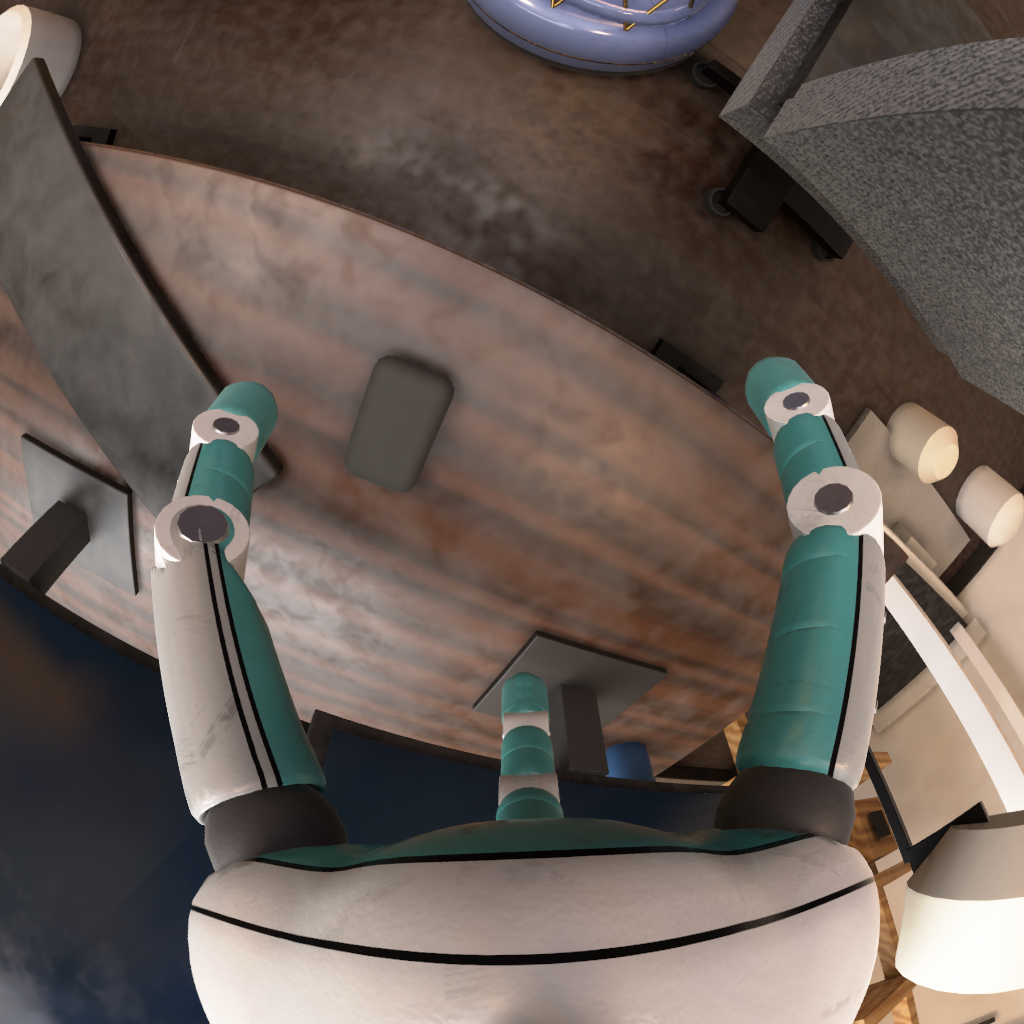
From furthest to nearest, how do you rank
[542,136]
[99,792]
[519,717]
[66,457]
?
[542,136]
[66,457]
[99,792]
[519,717]

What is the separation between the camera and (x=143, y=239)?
237 millimetres

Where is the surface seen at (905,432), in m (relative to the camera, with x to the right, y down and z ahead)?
(1.203, -0.243, 1.059)

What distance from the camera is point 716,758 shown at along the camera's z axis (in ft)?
7.504

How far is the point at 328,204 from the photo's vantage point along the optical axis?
0.246 metres

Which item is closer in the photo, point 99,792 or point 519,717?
point 519,717

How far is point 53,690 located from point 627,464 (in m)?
0.514

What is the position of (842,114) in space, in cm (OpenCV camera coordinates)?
(29.7, -35.8, 23.3)

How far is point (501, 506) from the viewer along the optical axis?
1.256 feet

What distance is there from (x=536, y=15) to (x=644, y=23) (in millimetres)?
190

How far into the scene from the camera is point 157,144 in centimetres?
65.4

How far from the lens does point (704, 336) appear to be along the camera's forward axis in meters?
1.017

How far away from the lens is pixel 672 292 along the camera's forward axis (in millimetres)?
959

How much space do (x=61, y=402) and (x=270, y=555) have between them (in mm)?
282

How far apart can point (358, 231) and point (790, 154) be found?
482 mm

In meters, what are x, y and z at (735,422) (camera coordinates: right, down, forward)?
(0.180, -0.072, 0.343)

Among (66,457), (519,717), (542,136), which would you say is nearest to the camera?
(519,717)

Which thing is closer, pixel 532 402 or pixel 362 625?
pixel 532 402

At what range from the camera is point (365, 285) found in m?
0.280

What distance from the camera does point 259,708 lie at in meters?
0.050

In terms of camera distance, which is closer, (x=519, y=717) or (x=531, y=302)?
(x=519, y=717)

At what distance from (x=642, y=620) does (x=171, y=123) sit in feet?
4.729

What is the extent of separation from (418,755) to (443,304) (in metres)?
0.350
